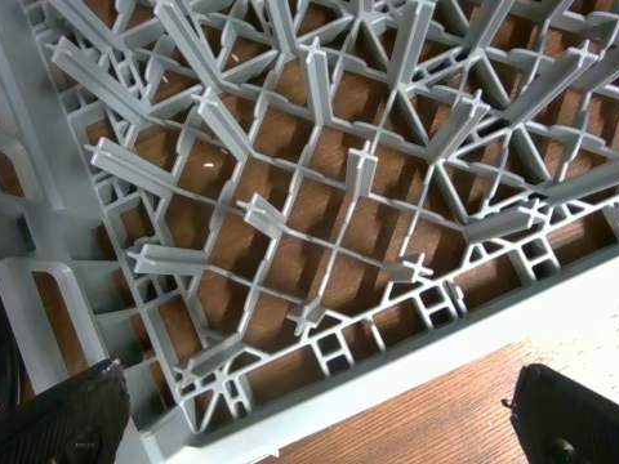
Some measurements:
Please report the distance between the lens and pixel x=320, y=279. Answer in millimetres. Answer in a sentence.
In camera coordinates, pixel x=320, y=279 has a depth of 266 millimetres.

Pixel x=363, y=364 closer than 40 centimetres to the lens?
Yes.

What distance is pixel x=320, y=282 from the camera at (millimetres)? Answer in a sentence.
From the viewpoint of this photo, pixel x=320, y=282 is 259 millimetres away.

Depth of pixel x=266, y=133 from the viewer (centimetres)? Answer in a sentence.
The estimated depth of pixel x=266, y=133 from the camera is 27.8 centimetres.

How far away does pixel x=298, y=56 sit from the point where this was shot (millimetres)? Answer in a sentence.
Along the camera's viewing axis, pixel x=298, y=56 is 273 millimetres out.

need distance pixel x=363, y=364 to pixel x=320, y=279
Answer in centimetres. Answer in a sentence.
The vector from pixel x=363, y=364 to pixel x=320, y=279 has a length of 5.8 centimetres.

